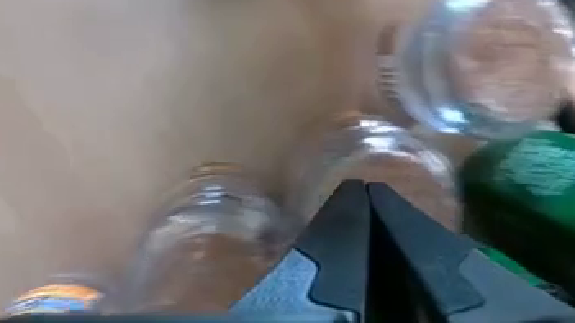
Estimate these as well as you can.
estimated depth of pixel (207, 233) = 124 mm.
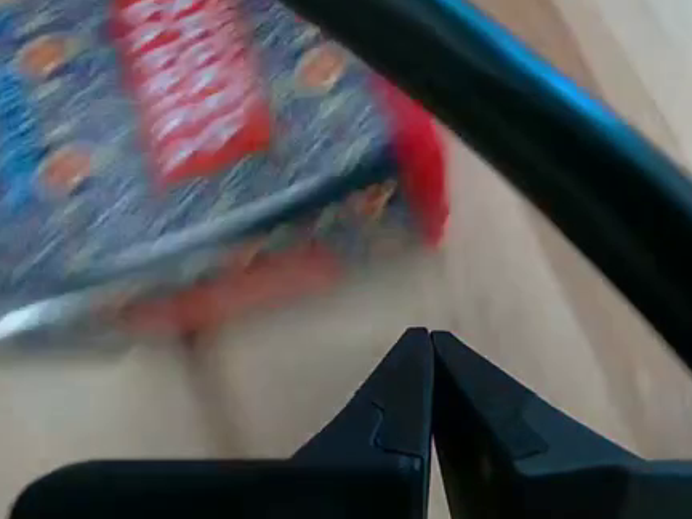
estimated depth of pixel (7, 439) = 132 mm.
